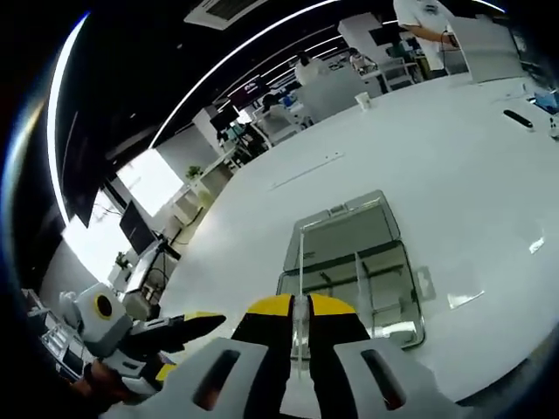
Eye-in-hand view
How far away from the viewer does the point at [222, 288] sit?
(a) 0.089 meters
(b) 0.181 meters
(c) 0.370 meters
c
The point at [280, 267] and the point at [257, 95]: which one is nearer to the camera?
(a) the point at [280, 267]
(b) the point at [257, 95]
a
What's the z-distance of the point at [359, 212] from the camera?
(a) 0.277 meters
(b) 0.126 meters
a
